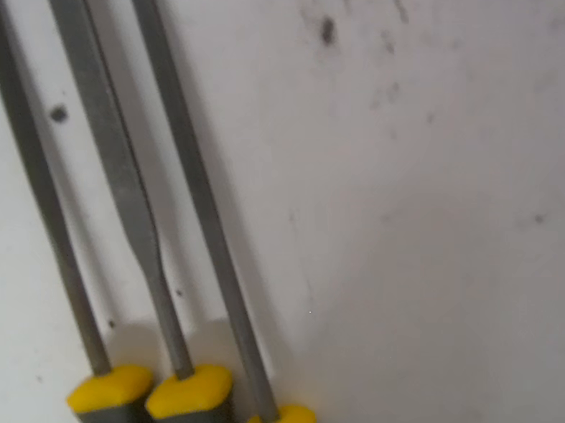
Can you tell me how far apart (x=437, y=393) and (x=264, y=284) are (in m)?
0.039

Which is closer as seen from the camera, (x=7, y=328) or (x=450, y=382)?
(x=450, y=382)

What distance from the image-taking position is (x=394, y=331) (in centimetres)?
9.0

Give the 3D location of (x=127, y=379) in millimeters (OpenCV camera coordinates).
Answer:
(-31, 32, 95)

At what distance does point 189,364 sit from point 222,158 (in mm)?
40

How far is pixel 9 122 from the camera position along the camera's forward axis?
0.102 m

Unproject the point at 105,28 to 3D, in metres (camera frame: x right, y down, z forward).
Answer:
(-0.033, -0.032, 0.096)

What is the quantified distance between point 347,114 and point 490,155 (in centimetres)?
2.5

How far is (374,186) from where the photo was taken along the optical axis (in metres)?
0.088

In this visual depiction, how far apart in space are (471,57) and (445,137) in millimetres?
12

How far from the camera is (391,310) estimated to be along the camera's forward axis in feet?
0.295

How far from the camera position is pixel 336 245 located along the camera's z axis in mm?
91

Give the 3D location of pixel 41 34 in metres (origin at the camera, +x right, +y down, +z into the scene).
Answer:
(-0.047, -0.032, 0.099)

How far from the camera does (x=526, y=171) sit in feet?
0.271

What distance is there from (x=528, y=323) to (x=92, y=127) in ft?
0.293

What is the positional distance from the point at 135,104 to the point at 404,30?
5.1 centimetres

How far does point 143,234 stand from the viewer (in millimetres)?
98

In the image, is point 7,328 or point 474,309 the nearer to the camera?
point 474,309

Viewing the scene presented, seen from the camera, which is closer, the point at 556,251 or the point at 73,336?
the point at 556,251

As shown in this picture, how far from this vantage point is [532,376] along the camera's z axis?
0.086 meters

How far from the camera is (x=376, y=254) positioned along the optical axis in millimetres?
89
